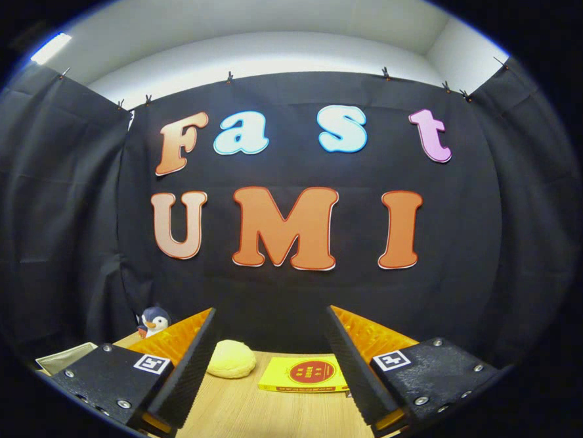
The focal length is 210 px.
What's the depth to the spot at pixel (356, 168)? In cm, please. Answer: 68.9
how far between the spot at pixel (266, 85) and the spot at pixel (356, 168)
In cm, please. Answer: 56.8
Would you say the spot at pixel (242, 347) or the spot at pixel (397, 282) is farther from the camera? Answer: spot at pixel (397, 282)
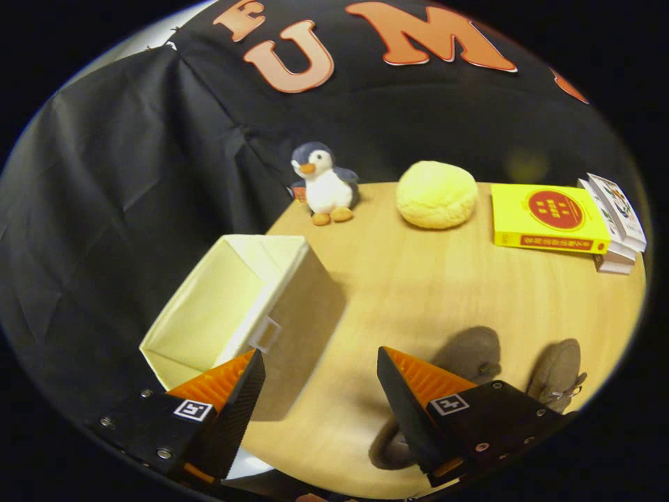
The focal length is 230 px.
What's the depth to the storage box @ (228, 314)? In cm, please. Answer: 36.6
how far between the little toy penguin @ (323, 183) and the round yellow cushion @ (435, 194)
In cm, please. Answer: 26.2
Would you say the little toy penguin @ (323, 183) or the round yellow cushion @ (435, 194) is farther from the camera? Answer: little toy penguin
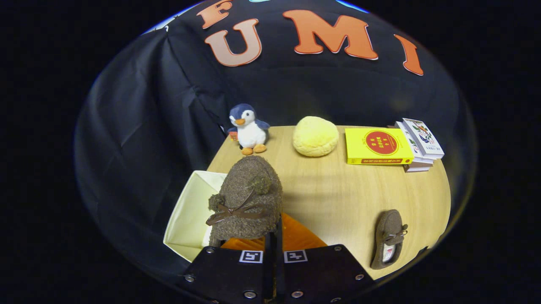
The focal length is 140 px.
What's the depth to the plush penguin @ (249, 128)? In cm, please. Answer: 51.9
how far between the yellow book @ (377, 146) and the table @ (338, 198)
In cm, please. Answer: 26.2
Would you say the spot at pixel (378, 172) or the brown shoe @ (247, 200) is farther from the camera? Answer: spot at pixel (378, 172)
